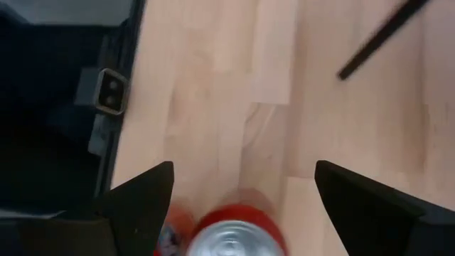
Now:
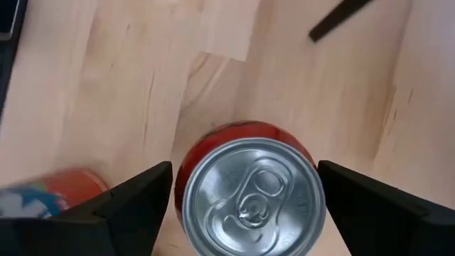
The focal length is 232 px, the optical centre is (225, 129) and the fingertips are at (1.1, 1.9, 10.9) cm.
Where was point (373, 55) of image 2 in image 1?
[399, 82]
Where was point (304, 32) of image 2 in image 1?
[332, 74]
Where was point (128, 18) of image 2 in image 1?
[196, 87]
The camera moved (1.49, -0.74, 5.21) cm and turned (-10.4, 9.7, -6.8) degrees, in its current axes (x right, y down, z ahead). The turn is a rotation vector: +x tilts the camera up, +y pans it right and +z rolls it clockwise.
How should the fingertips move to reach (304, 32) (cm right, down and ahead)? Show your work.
Match in image 1: (332, 74)
Lens distortion: small, but the shift is too small to rely on once the turn is undone
Depth ≈ 21.1 cm
Right of the camera = (x − centre x) × depth / focal length = (304 − 225) × 21.1 / 232 = 7.2 cm
Down from the camera = (y − centre y) × depth / focal length = (32 − 129) × 21.1 / 232 = -8.8 cm
From the fingertips = (right, down, depth) − fingertips = (7.2, -8.8, 21.1) − (1.1, 1.9, 10.9) = (6.1, -10.7, 10.2) cm
Would the fingertips close on that exact spot? no
